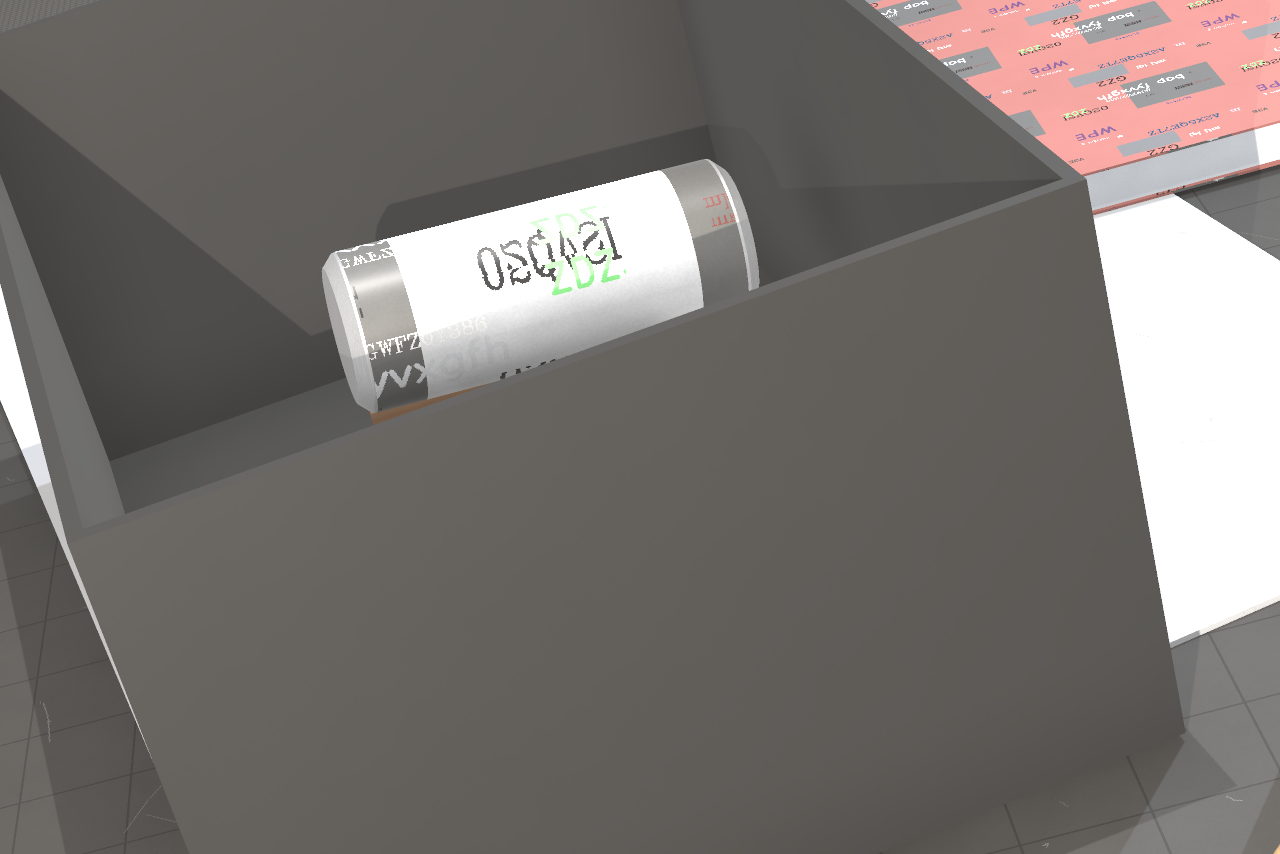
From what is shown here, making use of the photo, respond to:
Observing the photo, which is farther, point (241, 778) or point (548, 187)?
point (548, 187)

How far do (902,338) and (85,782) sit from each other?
1.085 feet

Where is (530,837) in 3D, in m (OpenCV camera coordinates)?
(-0.028, 0.105, 0.745)

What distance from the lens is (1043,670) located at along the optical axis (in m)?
0.770

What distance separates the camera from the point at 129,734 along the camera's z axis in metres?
0.923

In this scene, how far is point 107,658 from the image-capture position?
0.967m

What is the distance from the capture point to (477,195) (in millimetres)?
1078

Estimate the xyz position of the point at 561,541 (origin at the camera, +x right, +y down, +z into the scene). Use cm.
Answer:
(-1.9, 2.8, 71.2)

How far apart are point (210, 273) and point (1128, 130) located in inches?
13.52

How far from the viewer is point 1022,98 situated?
113.0 centimetres

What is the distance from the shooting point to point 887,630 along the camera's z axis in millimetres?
750

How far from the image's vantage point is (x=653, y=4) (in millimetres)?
1067

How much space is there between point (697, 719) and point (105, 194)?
1.278 ft

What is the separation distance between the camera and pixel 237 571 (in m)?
0.689

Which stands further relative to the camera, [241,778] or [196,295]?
[196,295]

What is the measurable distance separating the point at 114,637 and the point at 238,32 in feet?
1.273

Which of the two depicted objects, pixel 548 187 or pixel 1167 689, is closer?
pixel 1167 689

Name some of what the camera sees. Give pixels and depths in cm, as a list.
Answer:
- can (534, 282): 91.5 cm
